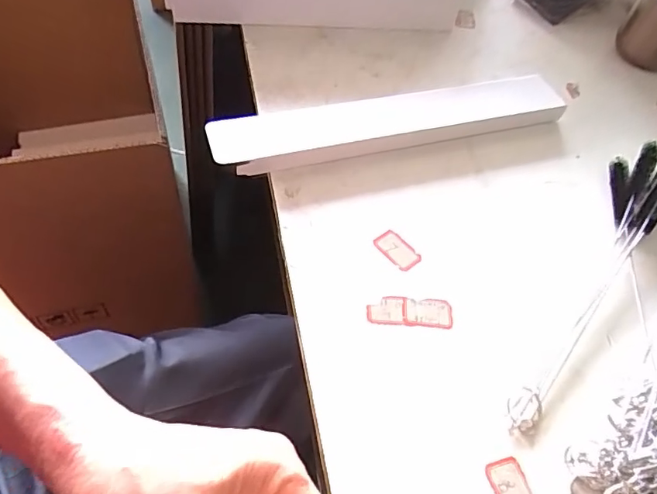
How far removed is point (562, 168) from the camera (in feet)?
1.469

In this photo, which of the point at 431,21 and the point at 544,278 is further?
the point at 431,21

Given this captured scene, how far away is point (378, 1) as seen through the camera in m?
0.525

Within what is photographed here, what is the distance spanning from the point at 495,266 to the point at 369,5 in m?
0.319

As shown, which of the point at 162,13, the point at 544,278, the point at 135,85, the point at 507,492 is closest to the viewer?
the point at 507,492

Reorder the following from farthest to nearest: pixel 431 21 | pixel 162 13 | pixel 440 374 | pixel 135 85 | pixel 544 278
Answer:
pixel 162 13, pixel 135 85, pixel 431 21, pixel 544 278, pixel 440 374

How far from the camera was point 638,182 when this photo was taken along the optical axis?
42.6 centimetres

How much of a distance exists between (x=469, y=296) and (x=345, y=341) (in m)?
0.101

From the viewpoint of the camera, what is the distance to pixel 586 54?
0.557 meters

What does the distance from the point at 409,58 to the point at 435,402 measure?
0.382 meters

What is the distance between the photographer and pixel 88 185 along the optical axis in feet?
1.746

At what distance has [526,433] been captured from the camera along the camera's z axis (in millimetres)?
311

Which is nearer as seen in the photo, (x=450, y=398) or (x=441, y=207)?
(x=450, y=398)

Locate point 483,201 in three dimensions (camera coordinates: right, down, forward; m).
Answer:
(0.130, -0.038, 0.418)

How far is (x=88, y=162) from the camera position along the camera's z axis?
0.519 metres

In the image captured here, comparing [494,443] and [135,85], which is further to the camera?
[135,85]

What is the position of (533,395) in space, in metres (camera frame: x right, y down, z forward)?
(0.131, 0.095, 0.319)

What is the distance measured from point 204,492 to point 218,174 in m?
0.899

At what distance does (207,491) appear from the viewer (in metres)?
0.192

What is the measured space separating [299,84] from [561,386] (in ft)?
1.146

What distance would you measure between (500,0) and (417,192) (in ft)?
1.102

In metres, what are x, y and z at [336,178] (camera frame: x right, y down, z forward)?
(0.007, -0.059, 0.426)

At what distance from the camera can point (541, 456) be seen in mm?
305
